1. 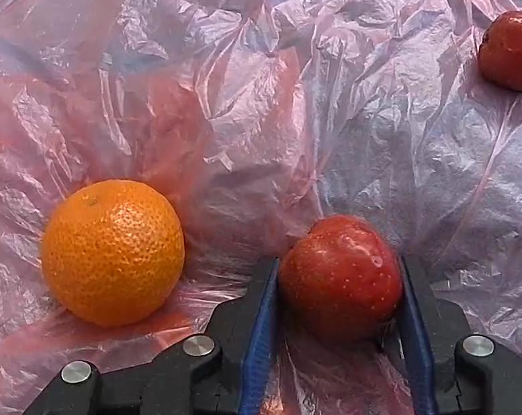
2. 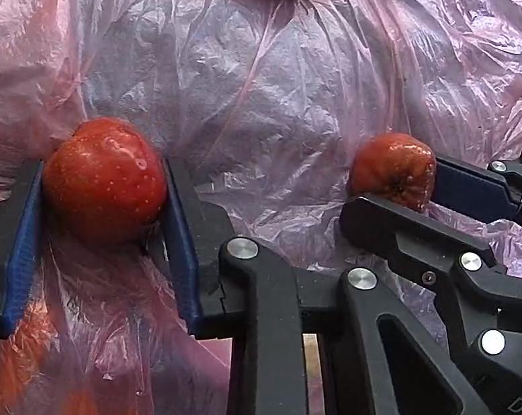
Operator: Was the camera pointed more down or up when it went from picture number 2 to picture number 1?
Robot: up
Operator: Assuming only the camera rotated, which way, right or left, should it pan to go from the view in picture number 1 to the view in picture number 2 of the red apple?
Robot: right
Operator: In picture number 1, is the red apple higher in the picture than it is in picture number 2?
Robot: no
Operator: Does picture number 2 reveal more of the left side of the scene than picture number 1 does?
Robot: no
